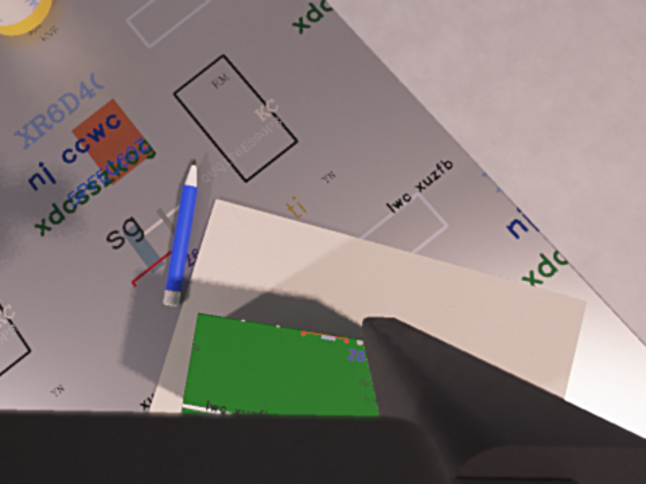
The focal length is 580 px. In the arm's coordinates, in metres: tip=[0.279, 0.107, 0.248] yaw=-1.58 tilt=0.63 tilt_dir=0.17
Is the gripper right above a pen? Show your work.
Pen: at (181, 238)
Where the gripper would land if lowered straight down: (252, 330)
Error right in the image ≈ -0.059 m
Error up in the image ≈ 0.064 m
Image right, in the arm's axes = (cos(yaw), sin(yaw)) = (cos(-1.58), sin(-1.58)) = (-0.009, -1.000)
Image up, in the arm's axes = (-sin(yaw), cos(yaw)) = (1.000, -0.009)
Move = error right · image right + error up · image up = -0.059 · (-0.009, -1.000) + 0.064 · (1.000, -0.009) = (0.065, 0.058) m
Target = tip + move = (0.279, 0.107) + (0.065, 0.058) = (0.344, 0.165) m
Distance to move = √(0.065² + 0.058²) = 0.087 m
Lined up (within 0.02 m)? 0.087 ≥ 0.02, so no
